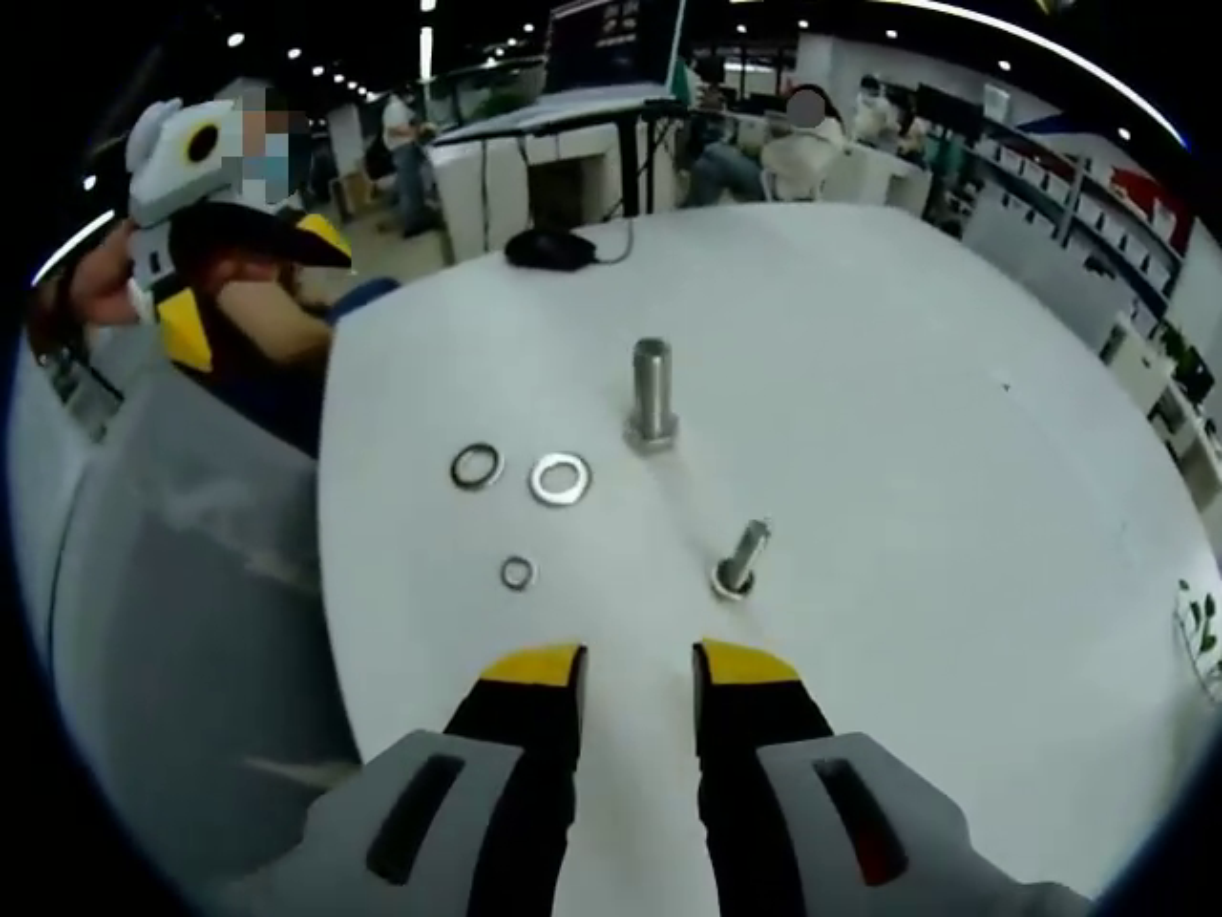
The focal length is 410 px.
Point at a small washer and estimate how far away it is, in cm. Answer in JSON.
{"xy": [558, 459], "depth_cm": 23.7}
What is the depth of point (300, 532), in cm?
22.0
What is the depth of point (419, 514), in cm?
21.8
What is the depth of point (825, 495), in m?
0.215
